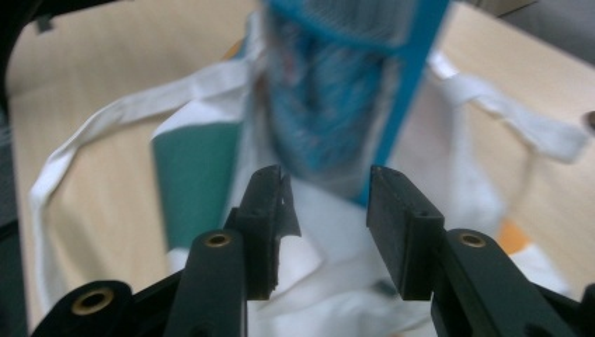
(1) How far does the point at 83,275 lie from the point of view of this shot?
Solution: approx. 8.6 inches
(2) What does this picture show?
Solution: A black two-fingered gripper is over a white cloth item with straps and a blue packet on a light wooden table.
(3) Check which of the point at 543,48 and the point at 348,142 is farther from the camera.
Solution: the point at 543,48
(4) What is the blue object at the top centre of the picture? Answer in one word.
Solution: Packet
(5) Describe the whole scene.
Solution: A blurry view from a gripper shows its two black fingers reaching over a light wooden table. In front of them is a blue packet with a white cloth item that has long straps and a green patch. Dark areas are visible past the table's edge on the left.
